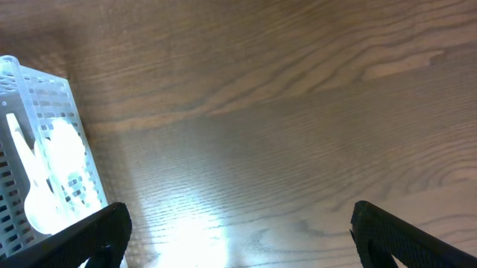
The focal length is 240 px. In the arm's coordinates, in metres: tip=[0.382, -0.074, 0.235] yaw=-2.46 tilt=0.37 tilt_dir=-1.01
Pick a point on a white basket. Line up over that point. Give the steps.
White basket: at (30, 97)
Where the gripper would land: (228, 146)
Offset right in the image: about -0.204 m
Offset up in the image: about 0.060 m
Image right, in the arm's axes = (cos(yaw), sin(yaw)) = (cos(-2.46), sin(-2.46)) = (-0.777, -0.630)
Image up, in the arm's axes = (-sin(yaw), cos(yaw)) = (0.630, -0.777)
Move = offset right * image right + offset up * image up = -0.204 * (-0.777, -0.630) + 0.060 * (0.630, -0.777) = (0.196, 0.082) m
Target = tip + move = (0.382, -0.074) + (0.196, 0.082) = (0.578, 0.008) m
Length of the move = sqrt(0.196^2 + 0.082^2) = 0.212 m
Lined up before the move (within 0.02 m)? 0.212 >= 0.02, so no
